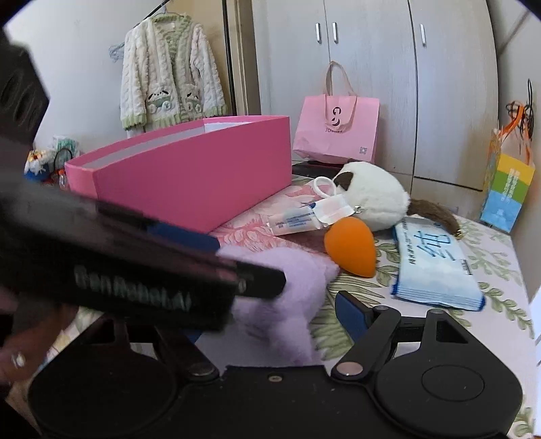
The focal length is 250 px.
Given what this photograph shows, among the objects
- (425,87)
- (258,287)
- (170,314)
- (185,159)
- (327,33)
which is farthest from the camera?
(327,33)

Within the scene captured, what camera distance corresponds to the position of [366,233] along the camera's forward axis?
0.635 feet

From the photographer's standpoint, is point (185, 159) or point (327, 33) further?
point (327, 33)

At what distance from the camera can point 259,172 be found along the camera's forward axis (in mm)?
321

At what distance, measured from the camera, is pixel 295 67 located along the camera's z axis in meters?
0.90

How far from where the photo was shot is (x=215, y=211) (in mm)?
277

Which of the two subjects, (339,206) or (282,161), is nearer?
(339,206)

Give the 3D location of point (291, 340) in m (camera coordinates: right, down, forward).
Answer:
(0.009, 0.056, 0.130)

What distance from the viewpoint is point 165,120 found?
39.95 inches

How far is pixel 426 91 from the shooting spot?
0.70m

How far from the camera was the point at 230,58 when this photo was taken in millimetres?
790

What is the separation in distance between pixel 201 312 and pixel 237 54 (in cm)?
142.6

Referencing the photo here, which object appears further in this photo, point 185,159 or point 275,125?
point 275,125

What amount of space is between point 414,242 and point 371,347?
0.548 feet

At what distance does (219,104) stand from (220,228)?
3.688ft

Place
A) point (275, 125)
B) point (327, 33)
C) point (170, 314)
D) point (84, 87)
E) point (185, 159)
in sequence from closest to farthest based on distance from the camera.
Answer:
point (170, 314)
point (185, 159)
point (275, 125)
point (327, 33)
point (84, 87)

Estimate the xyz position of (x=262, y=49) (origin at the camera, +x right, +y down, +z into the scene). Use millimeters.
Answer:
(-53, -860, 910)

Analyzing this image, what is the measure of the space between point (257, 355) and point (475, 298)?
0.557 ft

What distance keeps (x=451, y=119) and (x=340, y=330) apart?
970mm

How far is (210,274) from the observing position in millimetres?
71

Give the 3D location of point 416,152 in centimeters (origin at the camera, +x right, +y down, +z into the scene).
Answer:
(55.8, -34.0, 84.1)

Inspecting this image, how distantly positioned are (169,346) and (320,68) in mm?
1097

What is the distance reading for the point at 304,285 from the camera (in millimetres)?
153
